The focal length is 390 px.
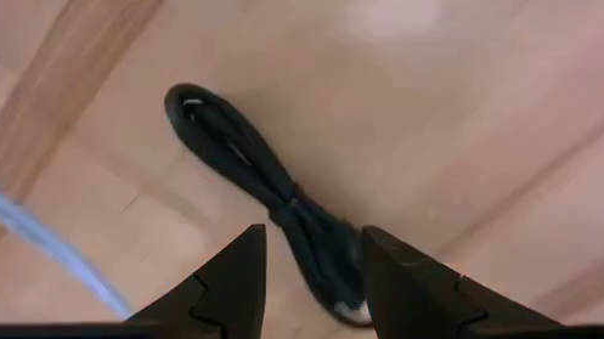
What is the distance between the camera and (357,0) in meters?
0.117

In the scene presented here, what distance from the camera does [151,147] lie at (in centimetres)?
13.1

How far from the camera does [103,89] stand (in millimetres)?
121

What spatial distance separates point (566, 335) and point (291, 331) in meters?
0.145

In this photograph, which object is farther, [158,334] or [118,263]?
[118,263]

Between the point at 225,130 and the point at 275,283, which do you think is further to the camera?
the point at 275,283

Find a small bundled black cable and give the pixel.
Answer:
(250, 164)

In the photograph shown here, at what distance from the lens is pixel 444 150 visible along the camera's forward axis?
141 millimetres

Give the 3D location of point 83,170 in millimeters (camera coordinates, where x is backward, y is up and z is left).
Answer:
(-132, 0, 76)

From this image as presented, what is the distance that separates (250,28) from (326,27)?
0.89 inches

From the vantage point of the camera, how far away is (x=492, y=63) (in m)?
0.129

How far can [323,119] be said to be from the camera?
0.132 metres

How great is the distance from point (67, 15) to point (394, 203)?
0.406ft

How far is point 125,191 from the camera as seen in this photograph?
13.7 cm

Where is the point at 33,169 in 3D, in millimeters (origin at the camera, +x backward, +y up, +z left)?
(-130, 0, 93)

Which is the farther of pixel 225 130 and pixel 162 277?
pixel 162 277

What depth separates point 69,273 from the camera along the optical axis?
150mm

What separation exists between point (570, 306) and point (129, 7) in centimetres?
21.1
